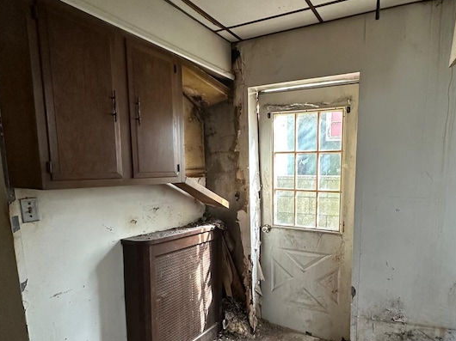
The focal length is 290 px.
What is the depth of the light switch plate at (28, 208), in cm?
143.7
